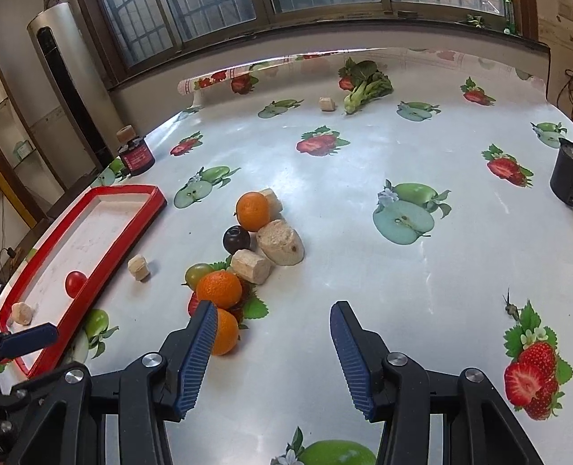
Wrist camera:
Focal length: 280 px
Query: I want to know how far the dark plum is from the camera. (Unit: cm) Use a full sentence.
Result: In camera coordinates, the dark plum has a depth of 24.5cm.
Query: Where in the image can you see a green grape?
Result: (198, 273)
